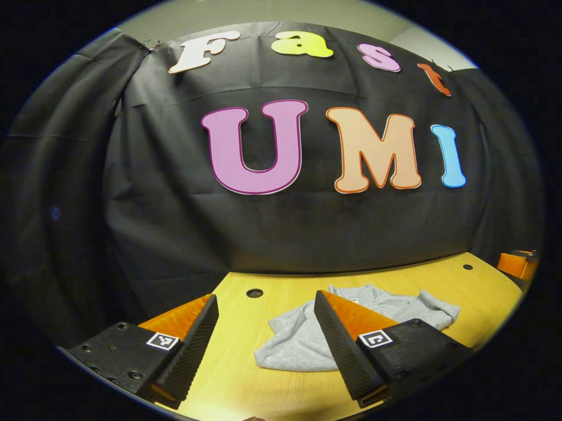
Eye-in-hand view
What is the Euclidean distance between pixel (386, 124) and pixel (357, 299) in inches? Just the number.
23.1
Camera distance of pixel (379, 170) in inches? Just the number.
18.8
Estimate the distance that separates pixel (405, 138) and pixel (282, 291). Answer in inches. Just the number.
26.7
Measure pixel (316, 86) to pixel (199, 191), straight line. Answer in inches. Just the number.
19.5
Please tell me the depth of pixel (199, 191) as seen from the camera. Answer in inches. Just the number.
19.3
Need depth of pixel (386, 124) from the camera. Answer in inches. Just the number.
17.8
